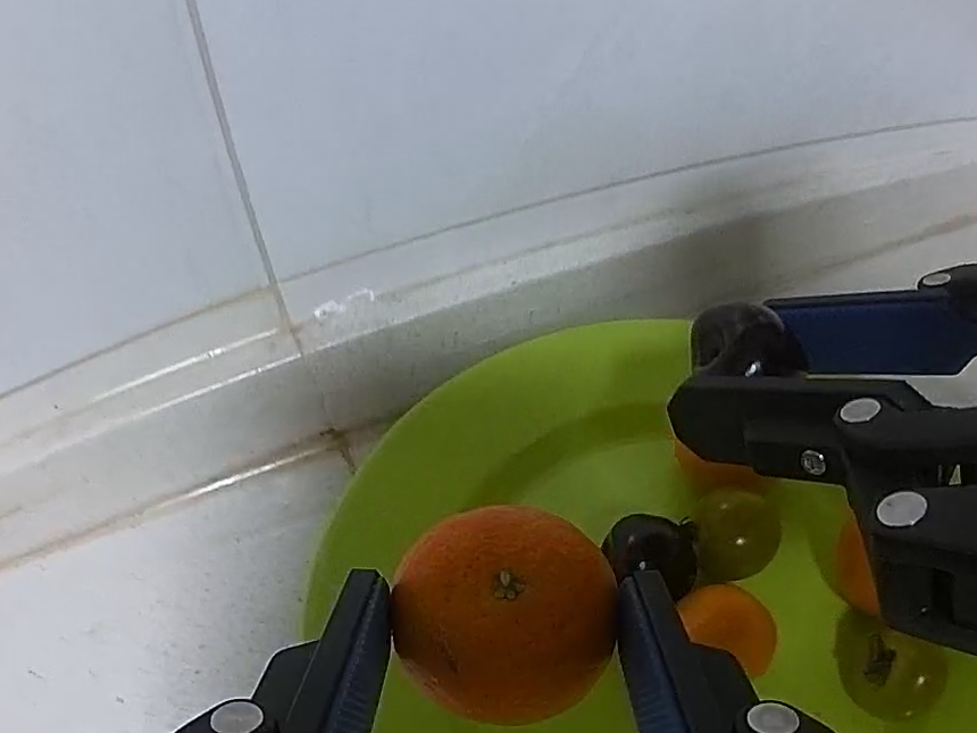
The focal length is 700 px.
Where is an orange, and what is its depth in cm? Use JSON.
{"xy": [501, 596], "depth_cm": 10.5}
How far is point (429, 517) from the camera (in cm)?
20.7
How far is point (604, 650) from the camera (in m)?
0.110
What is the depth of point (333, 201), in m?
0.198
